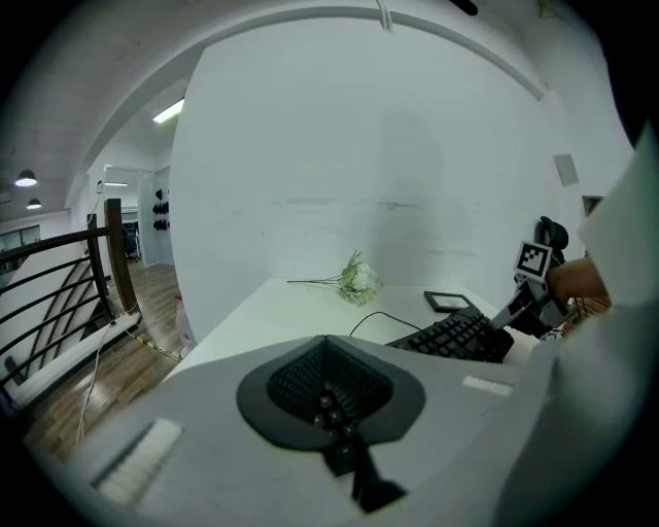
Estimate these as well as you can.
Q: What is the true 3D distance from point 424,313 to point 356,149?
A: 54.7 centimetres.
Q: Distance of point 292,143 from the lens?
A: 45.2 centimetres.
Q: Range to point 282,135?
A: 44.5 centimetres.
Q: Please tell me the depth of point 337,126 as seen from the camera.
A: 42.8 centimetres.
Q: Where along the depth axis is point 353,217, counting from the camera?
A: 50.6 centimetres.
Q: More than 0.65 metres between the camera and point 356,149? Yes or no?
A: No.
